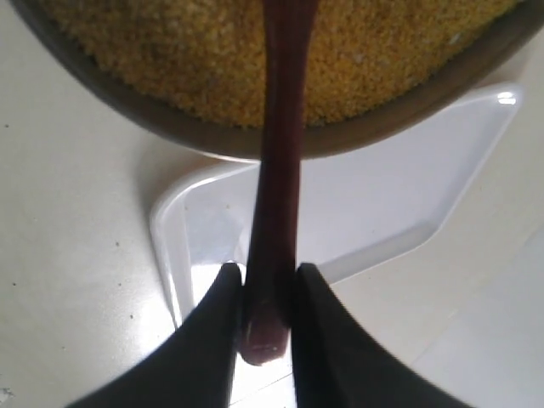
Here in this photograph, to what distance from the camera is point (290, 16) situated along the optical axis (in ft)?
0.328

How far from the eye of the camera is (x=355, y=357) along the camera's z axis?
7.5cm

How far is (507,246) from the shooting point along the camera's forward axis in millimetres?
619

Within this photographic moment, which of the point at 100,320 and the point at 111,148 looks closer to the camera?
the point at 111,148

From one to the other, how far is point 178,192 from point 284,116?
117mm

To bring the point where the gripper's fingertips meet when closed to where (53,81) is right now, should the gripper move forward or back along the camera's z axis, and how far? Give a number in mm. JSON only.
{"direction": "forward", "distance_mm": 27}

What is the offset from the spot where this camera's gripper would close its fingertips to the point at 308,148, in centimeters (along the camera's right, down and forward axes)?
(1.2, -4.3, 0.5)

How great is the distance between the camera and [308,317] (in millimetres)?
91

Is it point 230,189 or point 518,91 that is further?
point 518,91

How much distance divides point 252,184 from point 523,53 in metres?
0.194

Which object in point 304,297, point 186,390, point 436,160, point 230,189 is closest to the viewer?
point 186,390

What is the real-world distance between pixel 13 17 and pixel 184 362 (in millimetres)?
118

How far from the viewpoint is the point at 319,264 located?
362 millimetres

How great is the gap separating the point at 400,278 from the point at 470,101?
27.6 centimetres

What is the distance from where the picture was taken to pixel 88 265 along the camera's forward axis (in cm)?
22.7

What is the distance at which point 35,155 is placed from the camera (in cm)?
16.5

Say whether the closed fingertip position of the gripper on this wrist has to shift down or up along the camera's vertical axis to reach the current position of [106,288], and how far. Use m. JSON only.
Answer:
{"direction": "down", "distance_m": 0.029}

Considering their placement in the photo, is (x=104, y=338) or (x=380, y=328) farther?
(x=380, y=328)

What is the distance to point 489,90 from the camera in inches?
10.74

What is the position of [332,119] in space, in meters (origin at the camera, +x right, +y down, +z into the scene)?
(0.020, -0.021, 0.132)

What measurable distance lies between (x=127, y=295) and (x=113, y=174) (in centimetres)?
10.6

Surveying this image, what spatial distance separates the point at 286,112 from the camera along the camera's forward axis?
10.4 centimetres

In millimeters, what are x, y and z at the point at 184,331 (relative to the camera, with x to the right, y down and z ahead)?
(-17, 28, 82)

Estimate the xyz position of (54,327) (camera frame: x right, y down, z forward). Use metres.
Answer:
(-0.129, 0.085, 0.253)

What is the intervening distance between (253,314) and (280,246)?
0.018 meters

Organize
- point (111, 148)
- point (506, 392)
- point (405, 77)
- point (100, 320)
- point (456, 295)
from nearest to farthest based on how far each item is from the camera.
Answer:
point (405, 77), point (111, 148), point (100, 320), point (456, 295), point (506, 392)

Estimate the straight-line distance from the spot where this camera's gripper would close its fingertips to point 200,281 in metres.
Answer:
0.179
